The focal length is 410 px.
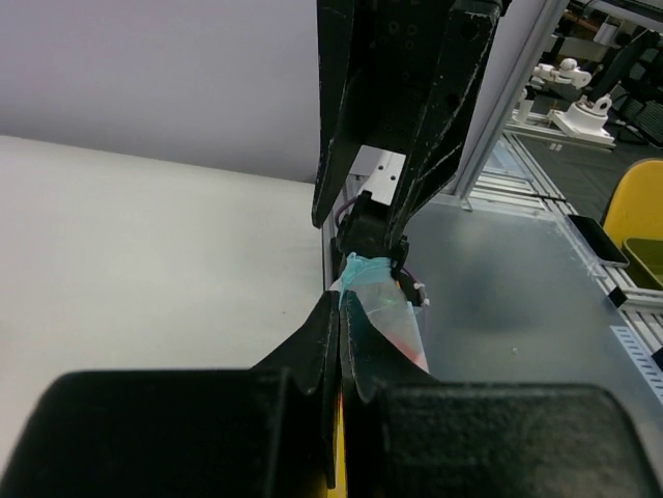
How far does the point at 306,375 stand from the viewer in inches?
2.95

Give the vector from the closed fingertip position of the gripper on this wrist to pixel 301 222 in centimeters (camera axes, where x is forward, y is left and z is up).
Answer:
(53.3, 6.0, 6.5)

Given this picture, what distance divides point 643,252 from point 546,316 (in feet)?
3.30

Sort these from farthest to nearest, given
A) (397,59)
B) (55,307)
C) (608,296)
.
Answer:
1. (608,296)
2. (55,307)
3. (397,59)

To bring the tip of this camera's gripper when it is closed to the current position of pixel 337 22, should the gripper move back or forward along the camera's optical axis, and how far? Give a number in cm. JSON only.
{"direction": "forward", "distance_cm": 5.6}

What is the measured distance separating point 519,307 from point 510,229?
0.22 metres

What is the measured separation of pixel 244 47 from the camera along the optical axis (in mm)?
641

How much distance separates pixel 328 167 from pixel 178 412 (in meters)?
0.20

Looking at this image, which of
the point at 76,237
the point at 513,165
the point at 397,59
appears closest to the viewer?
the point at 397,59

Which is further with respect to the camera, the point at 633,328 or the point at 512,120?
the point at 512,120

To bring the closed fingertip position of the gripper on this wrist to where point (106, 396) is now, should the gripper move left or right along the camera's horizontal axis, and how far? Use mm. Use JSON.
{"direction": "left", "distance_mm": 20}

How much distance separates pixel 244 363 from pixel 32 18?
609 millimetres

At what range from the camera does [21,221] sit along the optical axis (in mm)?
547

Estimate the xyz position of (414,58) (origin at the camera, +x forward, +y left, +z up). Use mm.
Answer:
(220, -43, 104)

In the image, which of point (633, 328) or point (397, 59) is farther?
point (633, 328)

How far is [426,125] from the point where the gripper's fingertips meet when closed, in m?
0.11

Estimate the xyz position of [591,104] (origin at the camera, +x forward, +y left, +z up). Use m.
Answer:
(1.245, -0.791, 0.452)

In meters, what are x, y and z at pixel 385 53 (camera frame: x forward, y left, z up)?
(0.224, -0.027, 0.109)

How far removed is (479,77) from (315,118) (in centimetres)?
54.8

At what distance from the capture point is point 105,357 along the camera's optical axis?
43.3 centimetres

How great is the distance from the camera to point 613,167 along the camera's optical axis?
368.2 centimetres

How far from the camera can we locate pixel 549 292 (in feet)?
2.25

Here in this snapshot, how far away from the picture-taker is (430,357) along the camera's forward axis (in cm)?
53.1

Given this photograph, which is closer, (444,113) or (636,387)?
(444,113)

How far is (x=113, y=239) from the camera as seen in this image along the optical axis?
560 mm

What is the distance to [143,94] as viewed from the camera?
68.4cm
